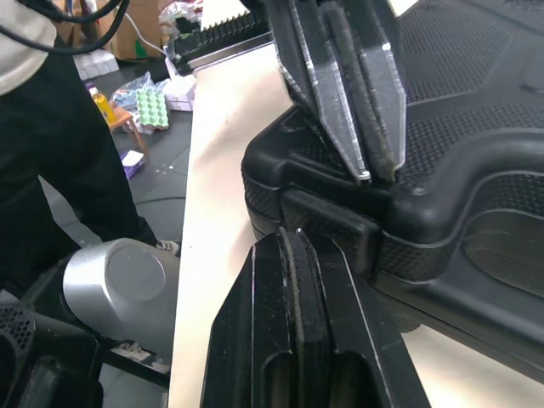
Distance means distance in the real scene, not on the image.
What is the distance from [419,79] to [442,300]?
6.9cm

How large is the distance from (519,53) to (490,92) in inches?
1.20

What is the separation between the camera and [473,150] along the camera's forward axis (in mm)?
82

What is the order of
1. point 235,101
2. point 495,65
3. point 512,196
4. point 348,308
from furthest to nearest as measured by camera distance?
1. point 235,101
2. point 495,65
3. point 512,196
4. point 348,308

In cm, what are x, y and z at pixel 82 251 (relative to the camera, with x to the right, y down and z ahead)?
(-17.8, 4.3, 31.1)

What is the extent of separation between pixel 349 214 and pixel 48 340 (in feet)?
0.798

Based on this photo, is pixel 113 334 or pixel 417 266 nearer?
pixel 417 266

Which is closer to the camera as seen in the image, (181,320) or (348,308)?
(348,308)

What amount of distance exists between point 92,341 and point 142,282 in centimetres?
6.6

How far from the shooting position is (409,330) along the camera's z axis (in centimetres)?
11.1

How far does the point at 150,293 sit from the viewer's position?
0.310 meters

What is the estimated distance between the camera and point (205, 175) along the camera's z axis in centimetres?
19.3

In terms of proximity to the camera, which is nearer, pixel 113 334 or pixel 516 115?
pixel 516 115

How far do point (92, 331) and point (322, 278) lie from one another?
288mm

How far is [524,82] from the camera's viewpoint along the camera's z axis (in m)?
0.099

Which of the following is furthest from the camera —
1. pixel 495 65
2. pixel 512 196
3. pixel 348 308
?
pixel 495 65

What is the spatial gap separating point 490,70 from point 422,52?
0.026 m

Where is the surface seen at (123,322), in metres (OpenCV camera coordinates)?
(-0.131, 0.104, 0.293)

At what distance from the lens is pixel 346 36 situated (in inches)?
3.34

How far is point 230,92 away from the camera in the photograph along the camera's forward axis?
0.275m

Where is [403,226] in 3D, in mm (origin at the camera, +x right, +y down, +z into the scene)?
(30, 5, 77)

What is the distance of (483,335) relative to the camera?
3.23 inches

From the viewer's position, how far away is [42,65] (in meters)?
0.525
